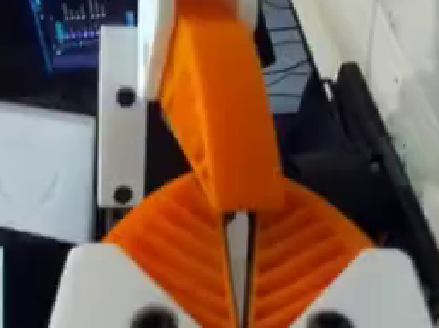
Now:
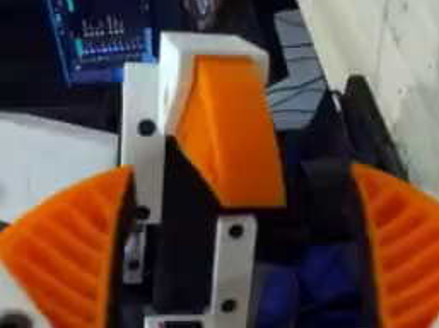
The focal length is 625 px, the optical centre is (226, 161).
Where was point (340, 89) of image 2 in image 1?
[332, 78]
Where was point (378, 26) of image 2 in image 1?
[372, 9]
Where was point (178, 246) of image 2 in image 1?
hidden
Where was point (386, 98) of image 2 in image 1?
[381, 87]
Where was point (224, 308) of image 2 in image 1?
hidden
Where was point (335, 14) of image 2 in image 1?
out of view
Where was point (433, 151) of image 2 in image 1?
[430, 141]
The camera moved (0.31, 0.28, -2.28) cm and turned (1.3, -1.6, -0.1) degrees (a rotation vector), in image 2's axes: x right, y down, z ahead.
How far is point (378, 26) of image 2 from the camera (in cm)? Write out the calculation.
In image 1: (372, 9)
Lens distortion: small
With the camera's turn undone = (372, 9) rotated by (-1.3, 1.6, 0.1) degrees = (390, 23)
Disparity in x = 390 − 378 = 12 px
Pixels from centre = 390 − 226 = 164 px
Depth = (focal length × move right − pixels from centre × move ahead) ÷ disparity = (625 × 0.31 − 164 × (-2.28)) ÷ 12 = (193.75 − (-373.92)) ÷ 12 = 567.67 ÷ 12 = 47.3 cm
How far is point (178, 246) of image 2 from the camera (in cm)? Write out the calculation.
In image 1: hidden, so can't triangulate
Depth ≈ 29.9 cm
